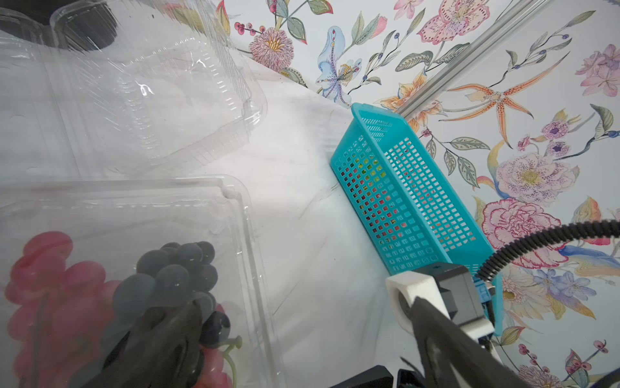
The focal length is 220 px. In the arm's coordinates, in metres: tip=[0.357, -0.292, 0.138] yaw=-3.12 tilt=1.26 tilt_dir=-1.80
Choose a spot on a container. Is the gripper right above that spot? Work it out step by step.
Container: pixel (119, 219)
Where the gripper would land: (209, 345)
Offset right in the image ≈ -0.093 m
Offset up in the image ≈ 0.073 m
Image right, in the arm's axes = (cos(yaw), sin(yaw)) = (cos(-3.12), sin(-3.12)) = (-1.000, -0.022)
Image up, in the arm's axes = (-sin(yaw), cos(yaw)) = (0.022, -1.000)
Move = offset right × image right + offset up × image up = -0.093 × (-1.000, -0.022) + 0.073 × (0.022, -1.000) = (0.095, -0.071) m
New position = tip + move = (0.357, -0.292) + (0.095, -0.071) = (0.452, -0.363) m
Length of the move = √(0.095² + (-0.071)²) = 0.119 m
Lined up (within 0.02 m)? 0.119 ≥ 0.02, so no
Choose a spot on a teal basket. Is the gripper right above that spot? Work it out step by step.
Teal basket: pixel (420, 225)
Where the gripper would land: (209, 345)
Offset right in the image ≈ 0.208 m
Offset up in the image ≈ 0.130 m
Image right, in the arm's axes = (cos(yaw), sin(yaw)) = (cos(-3.12), sin(-3.12)) = (-1.000, -0.022)
Image up, in the arm's axes = (-sin(yaw), cos(yaw)) = (0.022, -1.000)
Move = offset right × image right + offset up × image up = 0.208 × (-1.000, -0.022) + 0.130 × (0.022, -1.000) = (-0.205, -0.135) m
New position = tip + move = (0.357, -0.292) + (-0.205, -0.135) = (0.152, -0.427) m
Length of the move = √((-0.205)² + (-0.135)²) = 0.245 m
Lined up (within 0.02 m)? 0.245 ≥ 0.02, so no
